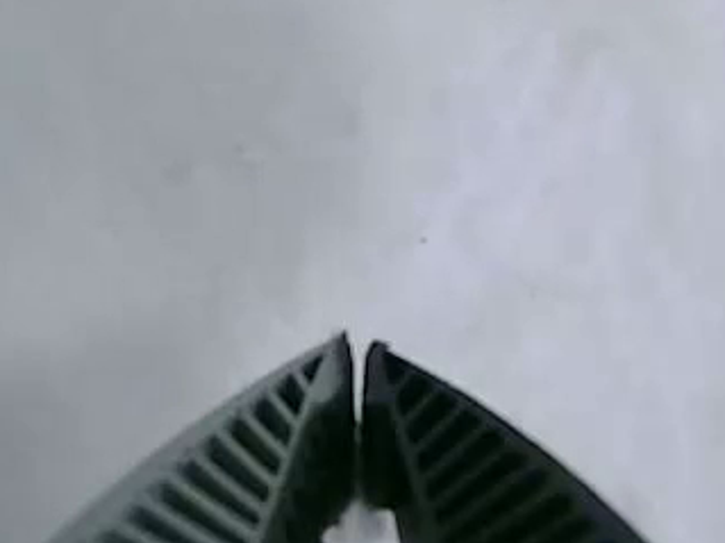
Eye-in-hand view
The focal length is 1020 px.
Say the depth of the surface at 621,298. Report lengths in mm.
Roughly 149 mm from the viewpoint.
Say the depth of the surface at 32,448. Report lengths in mm.
Roughly 161 mm from the viewpoint.
Say the depth of the surface at 535,276. Report lengths in mm.
Roughly 150 mm from the viewpoint.
Say the depth of the surface at 37,460. Report lengths in mm.
Roughly 161 mm from the viewpoint.
Say the depth of the surface at 367,153. Report lengths in mm.
Roughly 150 mm from the viewpoint.
Say the depth of the surface at 389,278. Report lengths in mm.
Roughly 152 mm from the viewpoint.
Need depth of the surface at 182,471 from the camera. Report lengths in mm.
About 101 mm.
How long would a straight line from the surface at 182,471 to the surface at 32,448 be, in mm?
About 69 mm apart.
